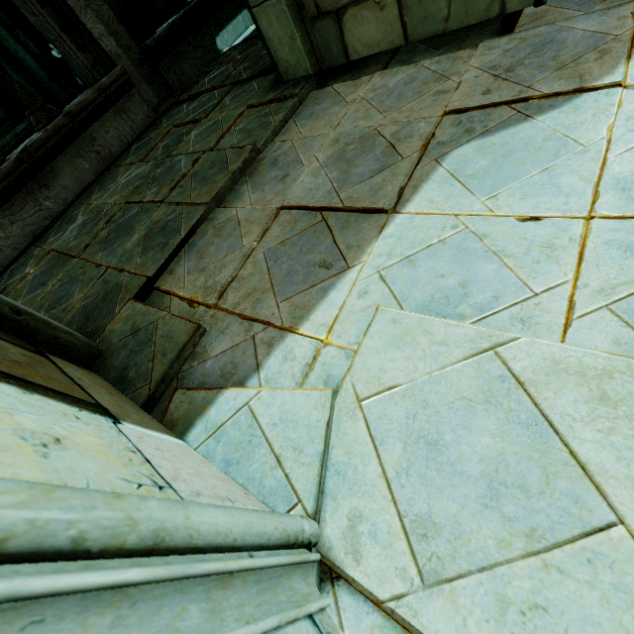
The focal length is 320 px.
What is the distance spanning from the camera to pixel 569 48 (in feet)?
6.33

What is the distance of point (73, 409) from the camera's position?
104 centimetres

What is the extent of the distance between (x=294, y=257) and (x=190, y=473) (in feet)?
4.41

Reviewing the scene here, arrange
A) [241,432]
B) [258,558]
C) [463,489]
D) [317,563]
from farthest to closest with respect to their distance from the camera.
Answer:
1. [241,432]
2. [317,563]
3. [463,489]
4. [258,558]

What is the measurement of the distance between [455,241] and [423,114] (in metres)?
1.27

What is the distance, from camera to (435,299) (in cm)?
143

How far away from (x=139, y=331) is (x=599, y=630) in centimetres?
237

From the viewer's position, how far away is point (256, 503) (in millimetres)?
1112

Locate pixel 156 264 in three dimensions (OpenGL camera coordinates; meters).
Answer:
(-1.29, 0.42, -2.54)

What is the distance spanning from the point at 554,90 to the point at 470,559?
233cm

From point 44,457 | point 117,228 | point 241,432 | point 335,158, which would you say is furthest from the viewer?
point 117,228

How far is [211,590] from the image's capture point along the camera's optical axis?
620 mm

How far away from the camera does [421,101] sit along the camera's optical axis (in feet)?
7.70

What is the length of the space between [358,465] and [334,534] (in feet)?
0.74

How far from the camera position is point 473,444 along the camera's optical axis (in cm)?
102

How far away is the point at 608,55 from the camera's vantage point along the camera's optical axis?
1752 millimetres

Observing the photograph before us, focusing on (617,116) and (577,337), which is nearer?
(577,337)

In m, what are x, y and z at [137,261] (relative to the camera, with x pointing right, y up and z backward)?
(-1.54, 0.48, -2.71)

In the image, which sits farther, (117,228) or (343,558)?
(117,228)

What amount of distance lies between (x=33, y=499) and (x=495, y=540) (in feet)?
3.44

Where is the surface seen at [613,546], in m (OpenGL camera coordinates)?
(0.73, -0.56, -0.78)

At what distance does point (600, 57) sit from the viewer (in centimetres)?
177
